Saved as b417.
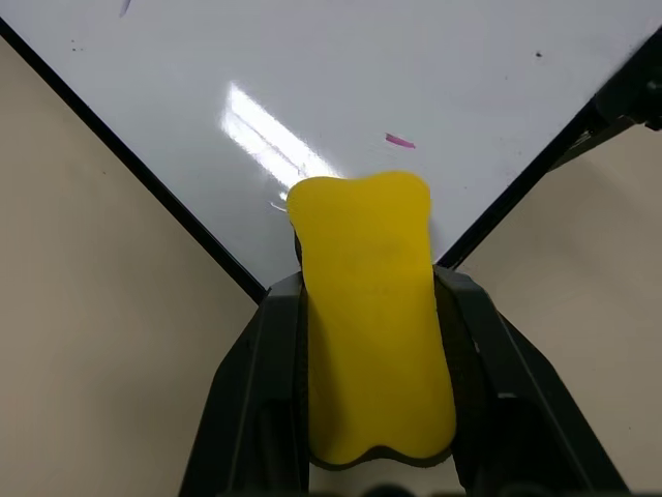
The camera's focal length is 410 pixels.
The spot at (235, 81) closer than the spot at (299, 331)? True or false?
false

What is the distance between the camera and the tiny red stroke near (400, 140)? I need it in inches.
~4.7 inches

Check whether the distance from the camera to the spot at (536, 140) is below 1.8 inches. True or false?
false

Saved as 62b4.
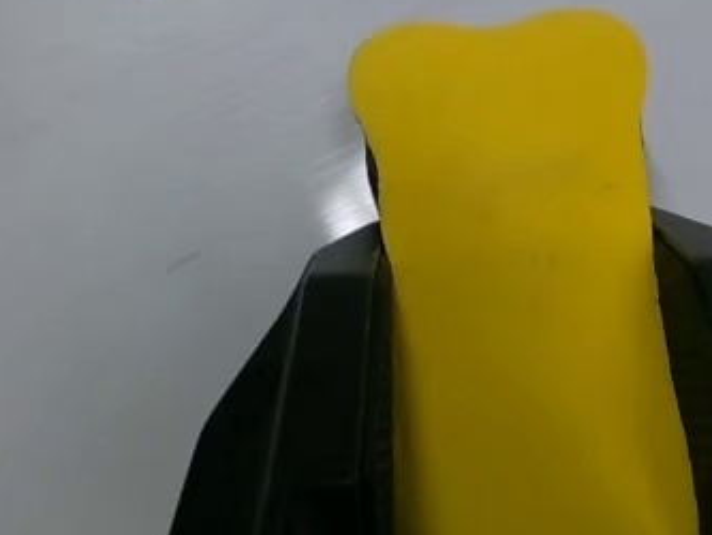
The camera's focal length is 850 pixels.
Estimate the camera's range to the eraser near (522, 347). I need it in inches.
~3.3 inches

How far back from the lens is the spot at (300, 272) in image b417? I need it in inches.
~3.8 inches

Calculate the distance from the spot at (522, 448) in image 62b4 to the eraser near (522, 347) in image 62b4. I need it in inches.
~0.4 inches

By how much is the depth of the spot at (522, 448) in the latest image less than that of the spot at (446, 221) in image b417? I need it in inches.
1.2 inches

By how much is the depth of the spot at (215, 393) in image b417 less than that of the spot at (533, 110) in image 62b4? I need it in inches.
1.2 inches

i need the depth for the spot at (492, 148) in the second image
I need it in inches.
~3.6 inches

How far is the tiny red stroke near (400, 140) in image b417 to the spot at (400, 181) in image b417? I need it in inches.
~1.0 inches

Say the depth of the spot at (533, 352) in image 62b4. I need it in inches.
~3.3 inches

